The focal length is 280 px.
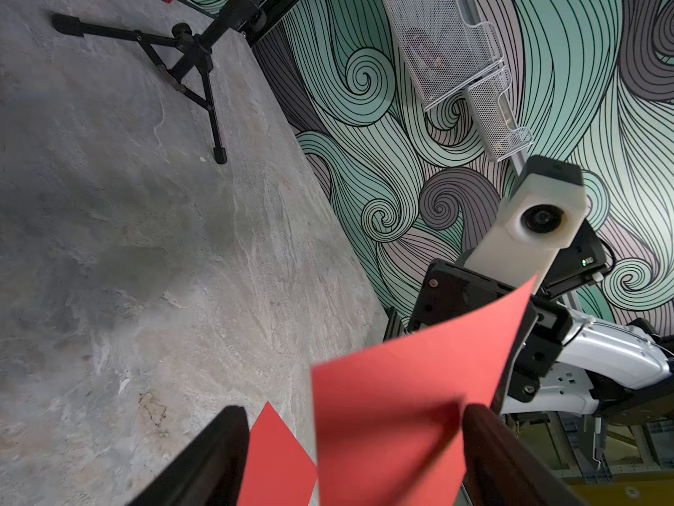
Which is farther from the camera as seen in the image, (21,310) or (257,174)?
(257,174)

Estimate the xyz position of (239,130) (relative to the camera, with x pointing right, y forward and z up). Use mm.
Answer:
(-163, 497, 194)

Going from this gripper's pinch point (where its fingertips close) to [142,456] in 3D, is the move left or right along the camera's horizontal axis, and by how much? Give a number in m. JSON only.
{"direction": "left", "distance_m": 0.159}

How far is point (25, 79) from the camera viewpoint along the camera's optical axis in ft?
0.872

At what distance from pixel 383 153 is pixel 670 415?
636mm

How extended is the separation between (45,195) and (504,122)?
2.068 ft

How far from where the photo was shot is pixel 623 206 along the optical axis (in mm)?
557

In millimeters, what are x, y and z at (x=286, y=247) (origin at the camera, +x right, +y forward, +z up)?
(-84, 488, 8)

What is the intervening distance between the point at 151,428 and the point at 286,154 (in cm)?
49.2

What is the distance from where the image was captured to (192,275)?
32.6cm

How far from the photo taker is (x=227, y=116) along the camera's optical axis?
1.583 ft

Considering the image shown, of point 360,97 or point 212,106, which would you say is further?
point 360,97

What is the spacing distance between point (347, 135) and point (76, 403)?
0.645m

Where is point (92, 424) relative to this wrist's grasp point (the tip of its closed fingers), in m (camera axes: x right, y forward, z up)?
(-0.183, 0.121, -0.065)

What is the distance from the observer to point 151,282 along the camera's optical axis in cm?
28.7

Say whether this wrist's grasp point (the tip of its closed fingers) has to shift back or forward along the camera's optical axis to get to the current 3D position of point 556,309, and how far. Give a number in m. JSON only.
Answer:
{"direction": "forward", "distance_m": 0.097}

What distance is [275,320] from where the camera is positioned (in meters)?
0.404

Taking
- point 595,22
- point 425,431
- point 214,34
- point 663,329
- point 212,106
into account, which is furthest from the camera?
point 663,329

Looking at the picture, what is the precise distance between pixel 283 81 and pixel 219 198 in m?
0.438

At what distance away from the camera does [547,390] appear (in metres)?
0.404

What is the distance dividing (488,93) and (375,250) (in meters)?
0.415

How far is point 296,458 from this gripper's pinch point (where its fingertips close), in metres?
0.314

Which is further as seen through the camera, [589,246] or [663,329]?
[663,329]

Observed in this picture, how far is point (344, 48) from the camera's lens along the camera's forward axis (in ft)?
2.094

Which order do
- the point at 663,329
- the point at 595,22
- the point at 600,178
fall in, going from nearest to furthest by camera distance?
the point at 595,22, the point at 600,178, the point at 663,329

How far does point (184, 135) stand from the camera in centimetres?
39.1

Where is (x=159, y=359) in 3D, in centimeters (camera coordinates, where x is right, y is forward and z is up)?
(-16.0, 26.6, -9.1)
